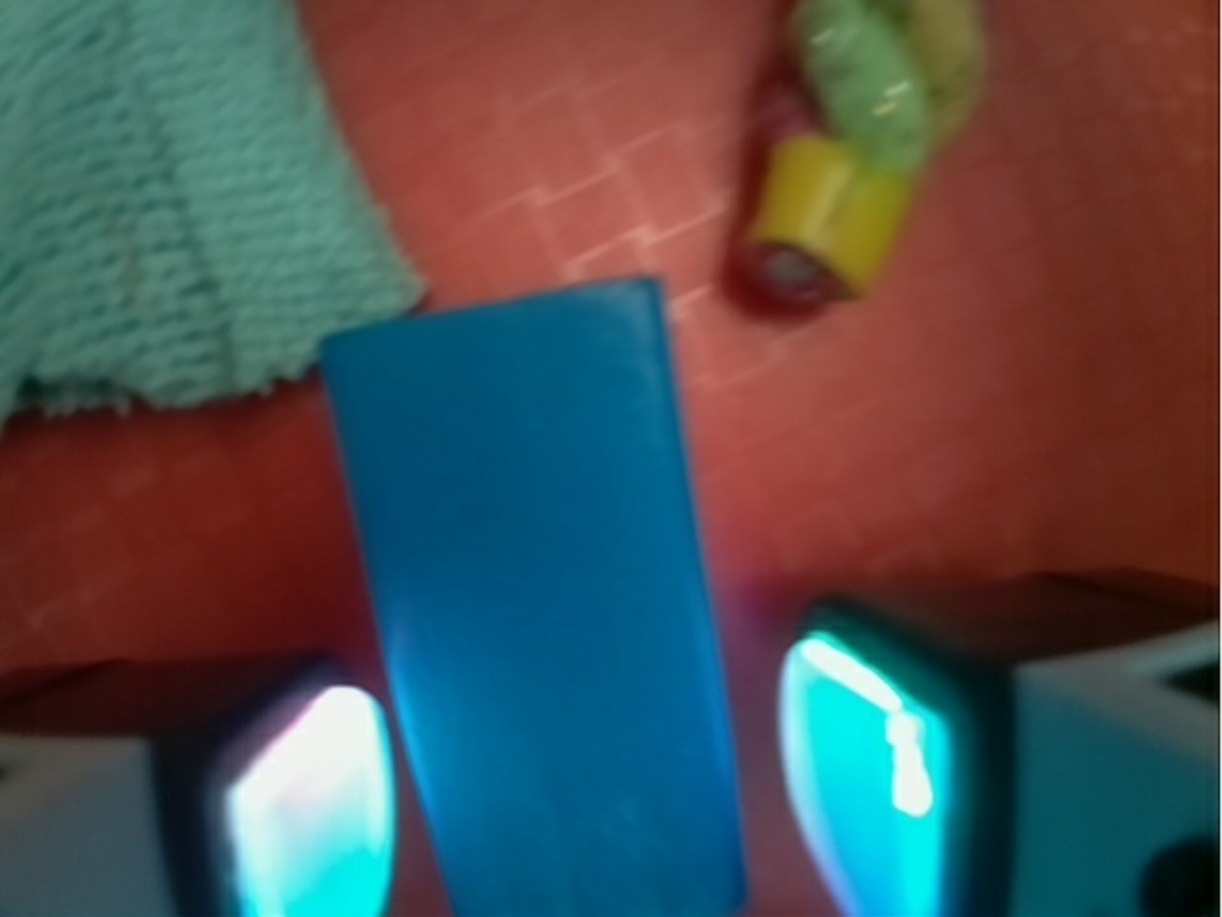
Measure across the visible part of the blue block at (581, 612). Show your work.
Physical size ≈ 2.7 cm
Endpoints: (383, 645), (709, 592)
Size in the image = √((709 - 383)² + (645 - 592)²) = 330 px
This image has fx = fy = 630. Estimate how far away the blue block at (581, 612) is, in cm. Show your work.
Distance from the camera = focal length · physical size / size in the image = 630 · 2.7 / 330 = 5.2 cm
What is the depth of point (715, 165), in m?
0.067
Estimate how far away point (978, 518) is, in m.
0.072
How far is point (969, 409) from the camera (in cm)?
7.1
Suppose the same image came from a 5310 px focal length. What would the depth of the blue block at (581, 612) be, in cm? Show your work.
Distance from the camera = focal length · physical size / size in the image = 5310 · 2.7 / 330 = 43.4 cm
